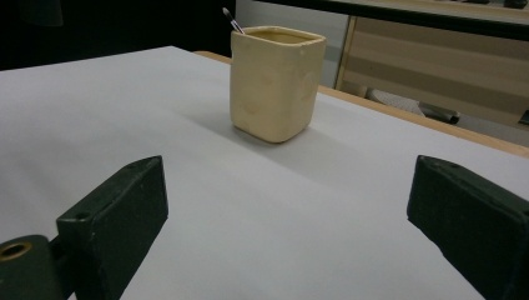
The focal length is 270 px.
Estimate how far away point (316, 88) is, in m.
0.31
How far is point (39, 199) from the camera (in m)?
0.21
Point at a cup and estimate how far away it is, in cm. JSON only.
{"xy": [278, 53], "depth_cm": 24.7}
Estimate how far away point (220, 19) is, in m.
1.48
